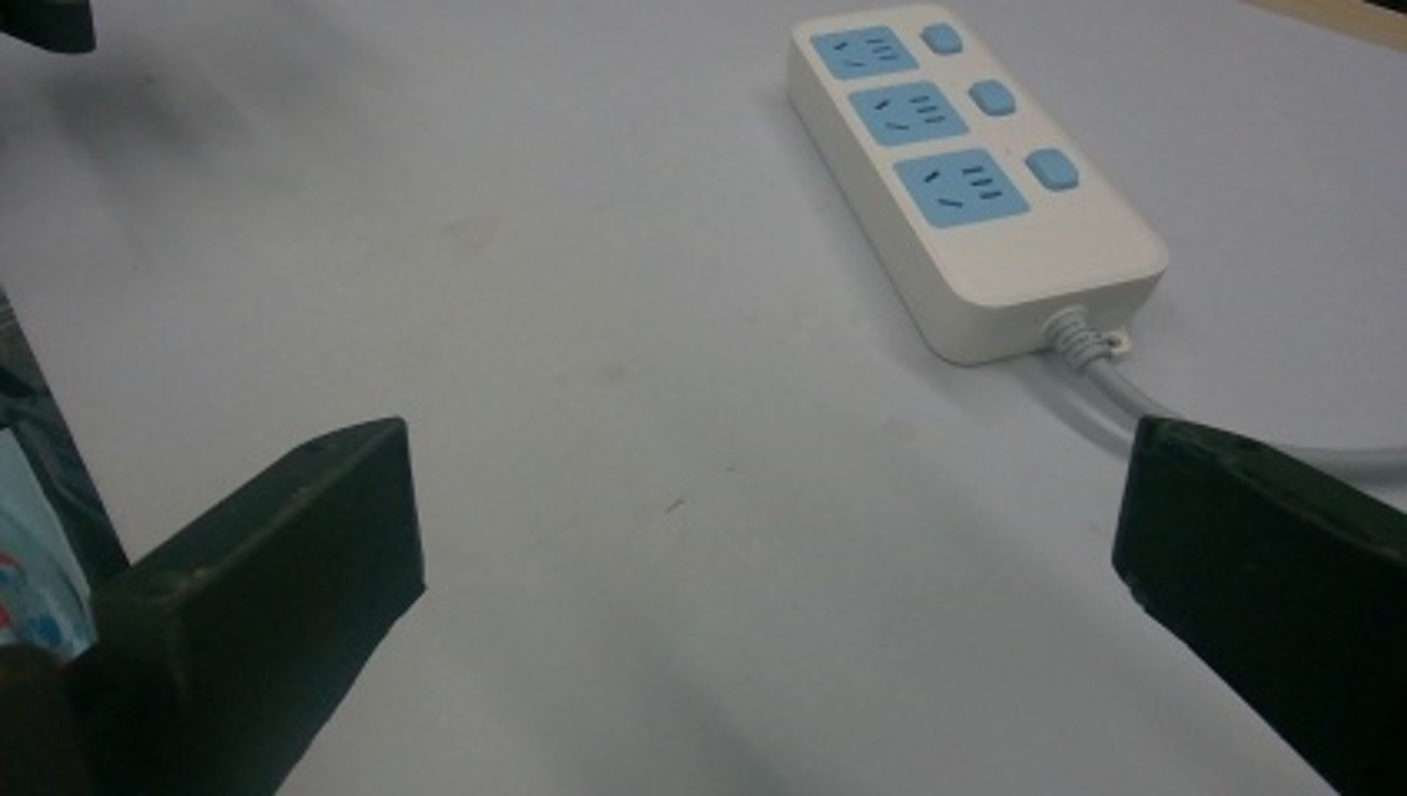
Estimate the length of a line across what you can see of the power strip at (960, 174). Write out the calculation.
Physical size: about 7.4 cm
Opposite edges: (866, 228), (1052, 124)
Size in the image = sqrt((1052 - 866)^2 + (228 - 124)^2) = 213 px
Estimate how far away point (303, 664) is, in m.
0.070
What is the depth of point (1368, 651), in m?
0.064
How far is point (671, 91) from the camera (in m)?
0.315
